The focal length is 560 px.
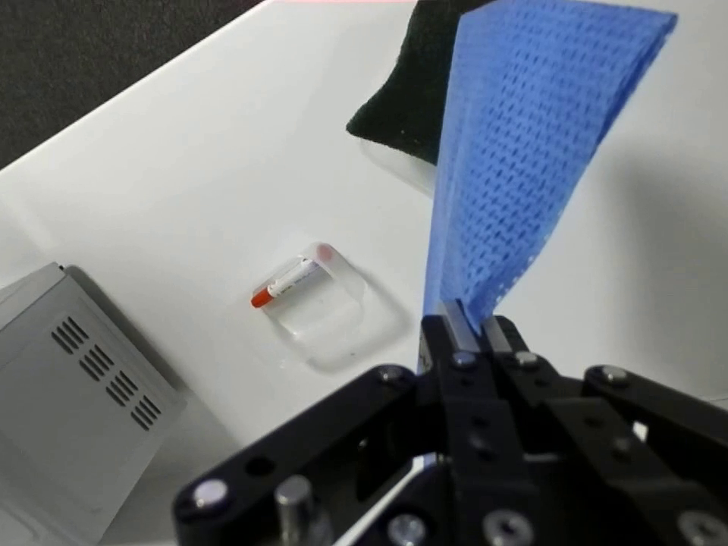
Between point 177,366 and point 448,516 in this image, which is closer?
point 448,516

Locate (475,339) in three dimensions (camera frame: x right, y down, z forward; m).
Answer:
(0.029, 0.017, 0.144)

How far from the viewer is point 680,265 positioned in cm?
53.6

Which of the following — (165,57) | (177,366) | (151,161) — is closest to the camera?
(151,161)

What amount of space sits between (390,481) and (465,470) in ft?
0.12

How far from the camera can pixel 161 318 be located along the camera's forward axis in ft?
2.49

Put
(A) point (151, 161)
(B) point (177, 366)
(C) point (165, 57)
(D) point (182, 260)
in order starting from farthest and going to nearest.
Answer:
(C) point (165, 57), (B) point (177, 366), (D) point (182, 260), (A) point (151, 161)

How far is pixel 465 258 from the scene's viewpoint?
161mm

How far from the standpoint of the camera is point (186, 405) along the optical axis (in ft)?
2.69

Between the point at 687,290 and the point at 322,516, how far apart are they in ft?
1.85

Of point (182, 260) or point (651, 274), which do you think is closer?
point (651, 274)

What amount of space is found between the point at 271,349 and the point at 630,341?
0.44m

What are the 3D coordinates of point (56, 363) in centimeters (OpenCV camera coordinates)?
(-37.4, 11.0, 67.9)

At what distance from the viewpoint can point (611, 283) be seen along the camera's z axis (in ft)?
1.85

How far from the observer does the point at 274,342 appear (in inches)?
28.92

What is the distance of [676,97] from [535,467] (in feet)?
1.52

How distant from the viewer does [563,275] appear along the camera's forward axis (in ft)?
1.88

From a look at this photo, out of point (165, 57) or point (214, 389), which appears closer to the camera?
point (214, 389)

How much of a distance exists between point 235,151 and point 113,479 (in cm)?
44.1

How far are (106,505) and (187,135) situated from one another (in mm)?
458

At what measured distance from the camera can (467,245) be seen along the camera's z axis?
16.1cm

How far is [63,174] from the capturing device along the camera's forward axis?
65.9cm

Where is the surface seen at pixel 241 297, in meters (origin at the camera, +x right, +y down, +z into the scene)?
(-0.155, 0.031, 0.702)
